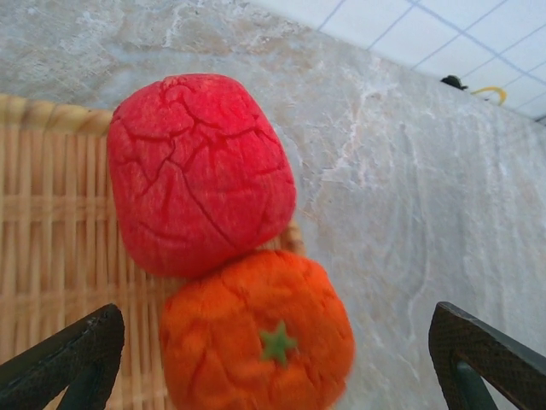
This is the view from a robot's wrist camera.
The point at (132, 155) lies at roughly 0.09 metres from the camera.
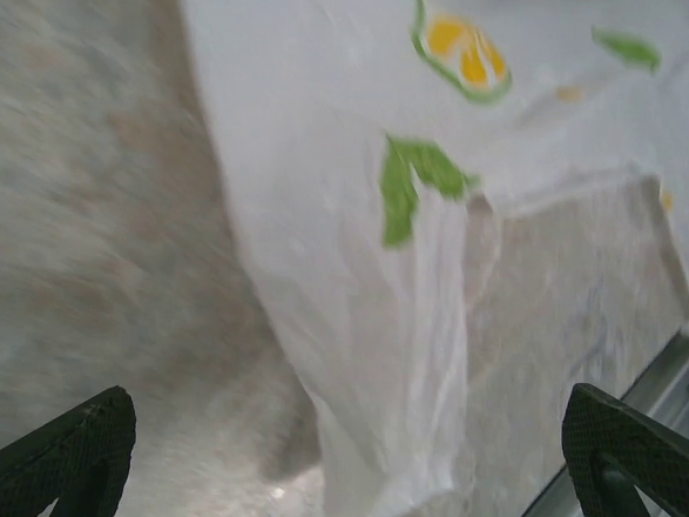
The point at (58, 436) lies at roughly 0.07 metres from the camera.
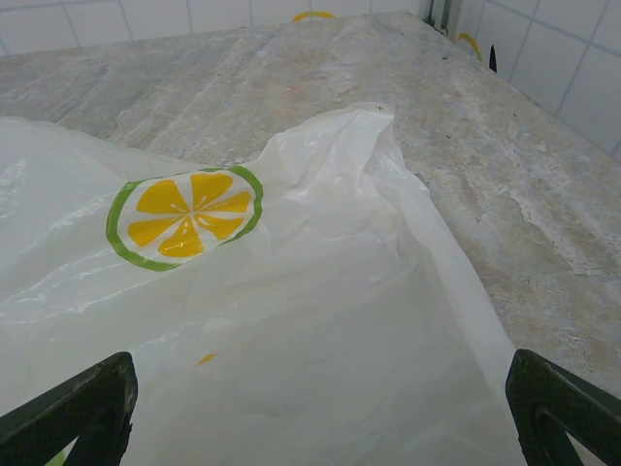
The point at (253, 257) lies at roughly 0.18 metres from the camera.
